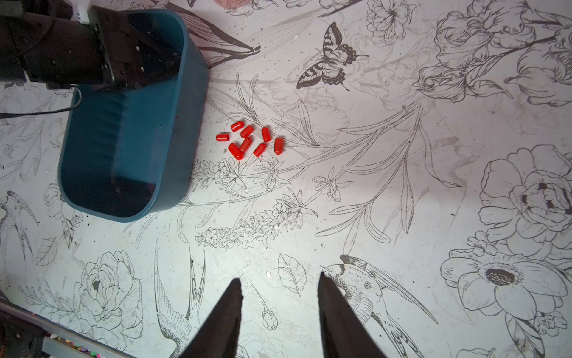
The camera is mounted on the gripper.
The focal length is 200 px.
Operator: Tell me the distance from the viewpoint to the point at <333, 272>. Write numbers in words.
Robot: nine inches
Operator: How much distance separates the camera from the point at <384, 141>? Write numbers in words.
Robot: nine inches
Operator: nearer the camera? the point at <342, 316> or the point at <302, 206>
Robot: the point at <342, 316>
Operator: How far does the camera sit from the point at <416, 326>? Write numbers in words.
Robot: eight inches
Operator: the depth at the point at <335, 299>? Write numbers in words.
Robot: three inches
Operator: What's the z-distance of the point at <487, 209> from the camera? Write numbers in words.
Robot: eight inches
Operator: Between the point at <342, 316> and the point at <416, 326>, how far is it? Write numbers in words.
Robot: eight inches
